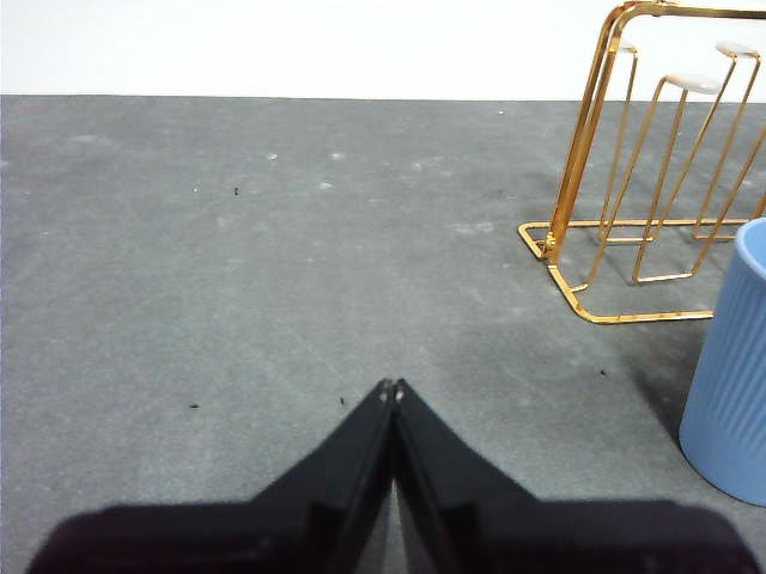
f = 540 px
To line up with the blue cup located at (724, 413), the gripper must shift right.
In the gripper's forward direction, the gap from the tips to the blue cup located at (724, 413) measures eight centimetres.
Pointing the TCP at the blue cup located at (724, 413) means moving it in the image down.
